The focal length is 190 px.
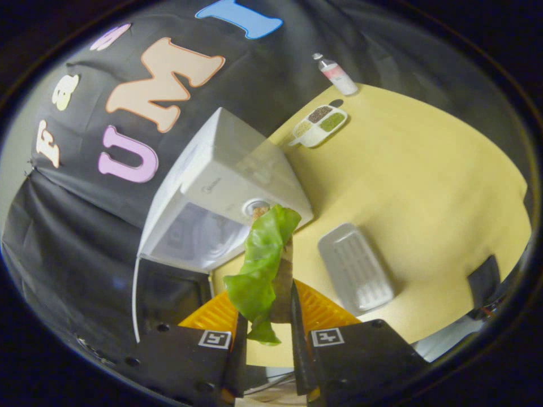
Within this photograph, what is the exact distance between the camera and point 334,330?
0.060 m

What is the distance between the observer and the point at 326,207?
343 mm

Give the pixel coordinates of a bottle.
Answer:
(336, 73)

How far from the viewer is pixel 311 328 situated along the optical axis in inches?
2.80

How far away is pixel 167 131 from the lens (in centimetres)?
53.2

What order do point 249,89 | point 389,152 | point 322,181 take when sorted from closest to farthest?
point 389,152 → point 322,181 → point 249,89

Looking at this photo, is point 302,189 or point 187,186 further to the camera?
point 302,189

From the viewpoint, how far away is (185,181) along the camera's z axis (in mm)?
234

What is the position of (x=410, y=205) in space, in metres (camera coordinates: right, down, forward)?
(0.216, 0.002, 0.222)

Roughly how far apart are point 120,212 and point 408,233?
1.155 metres

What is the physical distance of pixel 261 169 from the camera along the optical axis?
0.290 m

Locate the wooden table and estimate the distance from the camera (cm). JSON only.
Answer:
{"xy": [413, 186], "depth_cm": 22.7}

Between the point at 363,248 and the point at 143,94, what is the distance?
0.757 metres

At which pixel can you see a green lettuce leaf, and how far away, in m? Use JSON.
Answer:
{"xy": [263, 260], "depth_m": 0.107}

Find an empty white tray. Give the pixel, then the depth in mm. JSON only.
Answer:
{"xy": [355, 268], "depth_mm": 234}

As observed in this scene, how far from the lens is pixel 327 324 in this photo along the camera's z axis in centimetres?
7.2

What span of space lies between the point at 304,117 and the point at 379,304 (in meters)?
0.596

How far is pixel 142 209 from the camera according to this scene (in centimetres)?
76.9

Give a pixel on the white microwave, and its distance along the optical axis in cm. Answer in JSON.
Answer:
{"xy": [226, 181], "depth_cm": 23.5}

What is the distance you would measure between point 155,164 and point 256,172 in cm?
58.2

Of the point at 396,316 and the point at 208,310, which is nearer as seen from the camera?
the point at 208,310

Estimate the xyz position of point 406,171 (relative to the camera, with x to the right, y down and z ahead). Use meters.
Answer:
(0.230, -0.063, 0.244)
